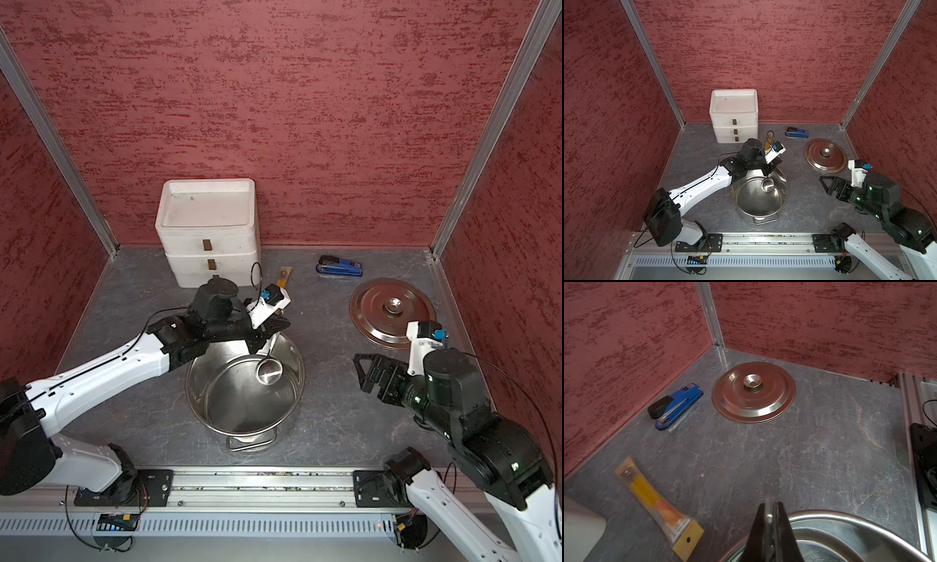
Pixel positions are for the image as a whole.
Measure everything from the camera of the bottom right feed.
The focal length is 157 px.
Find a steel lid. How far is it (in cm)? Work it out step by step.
Position in the image: (767, 403)
Edges: (712, 392), (795, 392)
Size in pixels = 795 - 712 = 83 px
Real size: about 26.3 cm
Distance = focal length * real size / size in pixels = 157 * 26.3 / 83 = 49.7 cm
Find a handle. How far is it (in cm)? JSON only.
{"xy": [769, 516], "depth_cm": 8.4}
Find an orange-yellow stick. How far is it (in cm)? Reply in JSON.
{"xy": [656, 505], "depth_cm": 30.2}
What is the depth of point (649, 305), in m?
0.442
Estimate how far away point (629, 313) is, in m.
0.406
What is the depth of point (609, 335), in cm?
38.0
